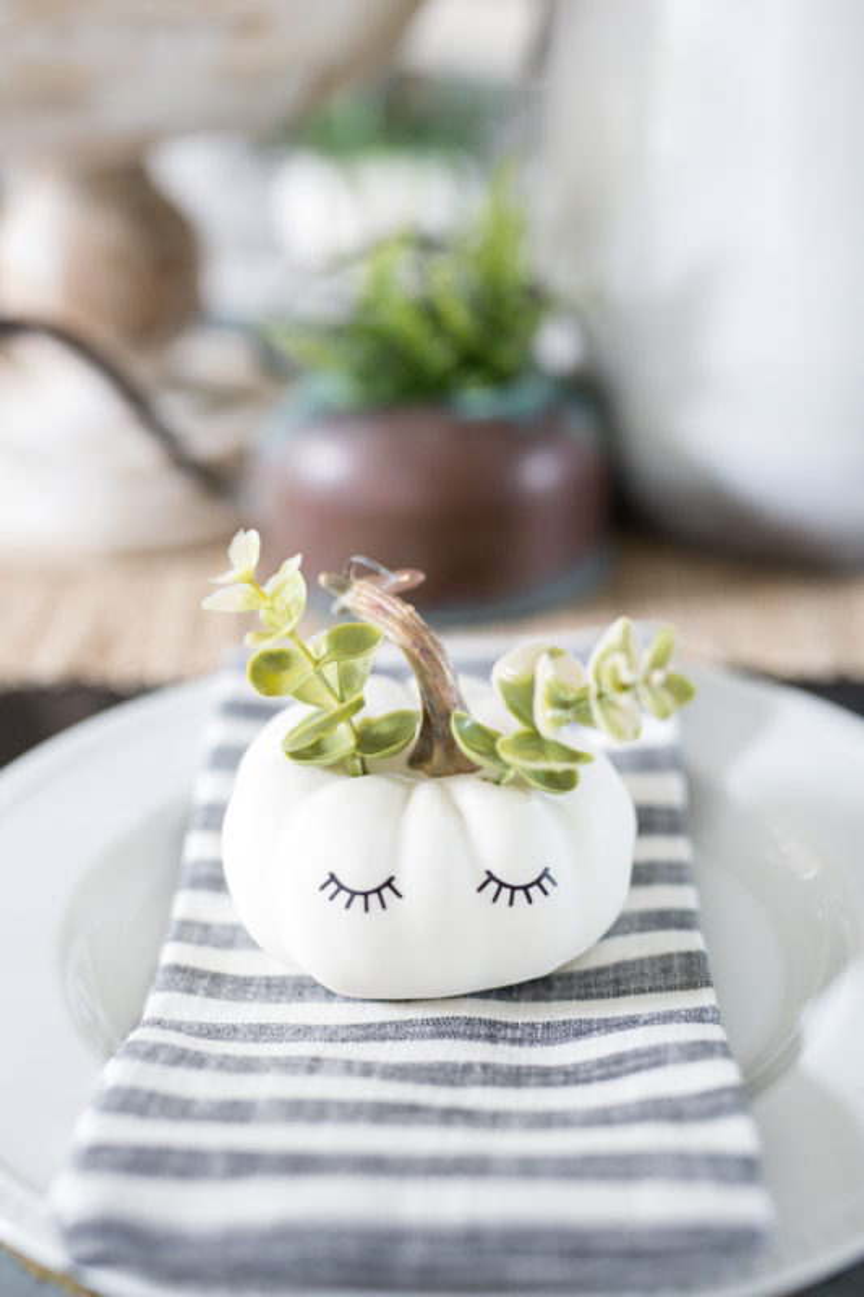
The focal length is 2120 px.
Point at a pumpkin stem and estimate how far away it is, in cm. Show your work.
Pixel: (419, 652)
Endpoints: (362, 556), (464, 774)
Apparent size = √((464 − 362)² + (774 − 556)²) = 241 px
Actual size ≈ 5.1 cm
Distance = focal length × actual size ÷ apparent size = 2120 × 5.1 ÷ 241 = 44.9 cm
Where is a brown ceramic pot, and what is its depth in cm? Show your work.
Pixel: (443, 493)
Endpoints: (255, 483), (608, 500)
Apparent size = √((608 − 255)² + (500 − 483)²) = 353 px
Actual size ≈ 11.3 cm
Distance = focal length × actual size ÷ apparent size = 2120 × 11.3 ÷ 353 = 67.9 cm
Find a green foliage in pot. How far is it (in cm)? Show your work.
Pixel: (433, 316)
Endpoints: (329, 378), (527, 258)
Apparent size = √((527 − 329)² + (378 − 258)²) = 232 px
Actual size ≈ 7.6 cm
Distance = focal length × actual size ÷ apparent size = 2120 × 7.6 ÷ 232 = 69.4 cm
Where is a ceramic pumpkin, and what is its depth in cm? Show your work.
Pixel: (427, 800)
Endpoints: (242, 761), (631, 848)
Apparent size = √((631 − 242)² + (848 − 761)²) = 399 px
Actual size ≈ 8.4 cm
Distance = focal length × actual size ÷ apparent size = 2120 × 8.4 ÷ 399 = 44.6 cm
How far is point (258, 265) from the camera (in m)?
0.964
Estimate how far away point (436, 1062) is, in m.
0.433
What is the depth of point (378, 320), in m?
0.690
